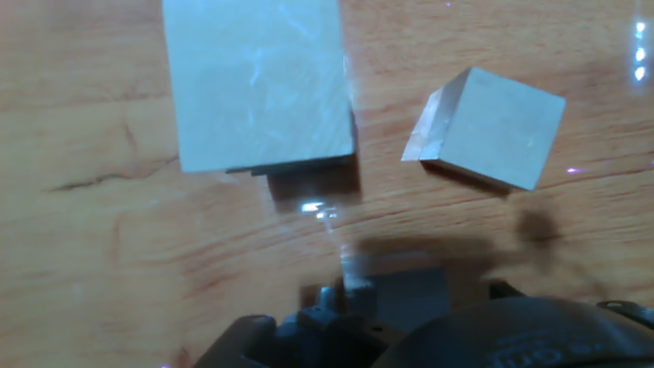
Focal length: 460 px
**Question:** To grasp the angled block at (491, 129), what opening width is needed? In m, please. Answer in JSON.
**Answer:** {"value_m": 0.059}

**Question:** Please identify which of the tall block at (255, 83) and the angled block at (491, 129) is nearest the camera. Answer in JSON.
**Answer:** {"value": "tall block"}

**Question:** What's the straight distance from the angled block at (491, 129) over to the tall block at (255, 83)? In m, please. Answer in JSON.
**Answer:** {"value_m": 0.166}

